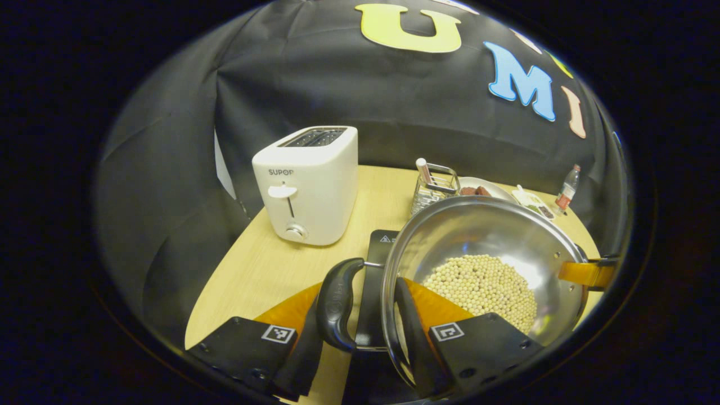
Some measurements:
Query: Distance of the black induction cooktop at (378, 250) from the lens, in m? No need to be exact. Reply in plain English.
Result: In camera coordinates, the black induction cooktop at (378, 250) has a depth of 0.25 m.
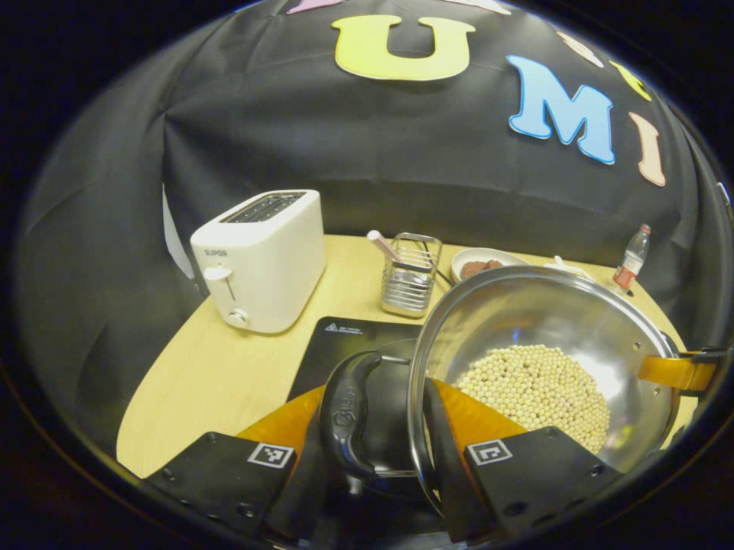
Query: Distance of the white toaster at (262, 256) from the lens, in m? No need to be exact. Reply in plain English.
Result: In camera coordinates, the white toaster at (262, 256) has a depth of 0.27 m.
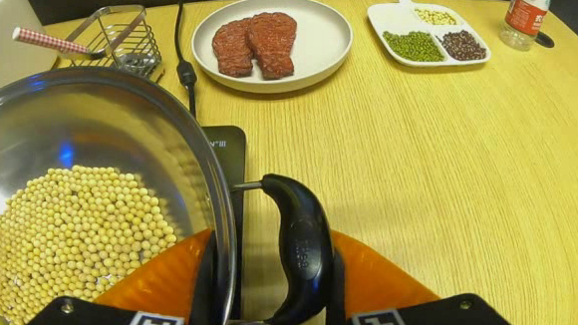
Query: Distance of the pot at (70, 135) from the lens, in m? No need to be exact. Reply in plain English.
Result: In camera coordinates, the pot at (70, 135) has a depth of 0.20 m.
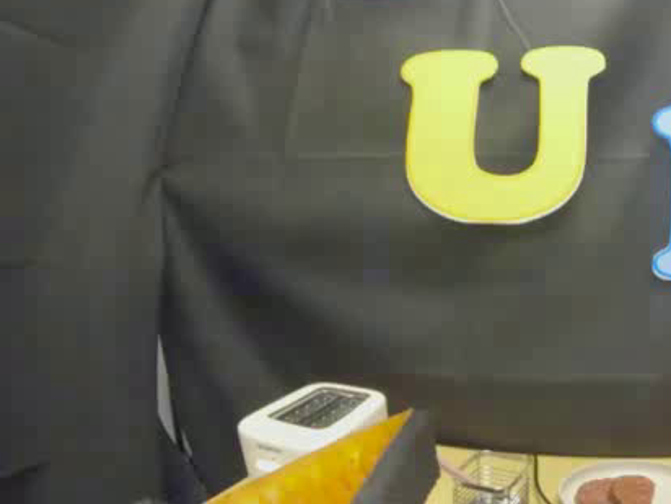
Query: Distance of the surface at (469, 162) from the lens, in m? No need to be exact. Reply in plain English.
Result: In camera coordinates, the surface at (469, 162) has a depth of 0.85 m.
